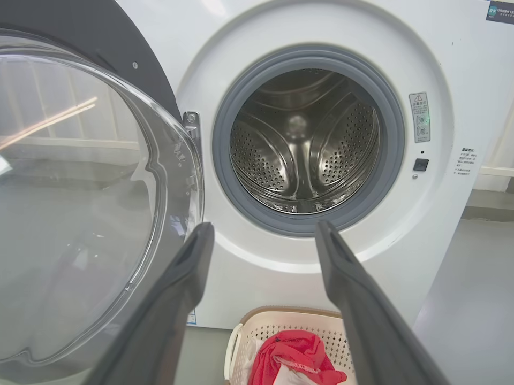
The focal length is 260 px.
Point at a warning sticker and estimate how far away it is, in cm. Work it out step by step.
Position in the image: (417, 98)
Opposite edges: (417, 93), (424, 141)
Apparent span = √((424 - 417)² + (141 - 93)²) = 49 px
True span ≈ 8.0 cm
Depth = focal length · true span / apparent span = 260 · 8.0 / 49 = 42.4 cm
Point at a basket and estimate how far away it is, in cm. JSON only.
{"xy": [270, 320], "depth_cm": 54.8}
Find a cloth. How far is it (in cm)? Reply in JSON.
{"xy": [291, 349], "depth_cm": 42.2}
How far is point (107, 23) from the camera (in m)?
0.245
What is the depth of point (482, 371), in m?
0.566
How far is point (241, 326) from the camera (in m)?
0.497
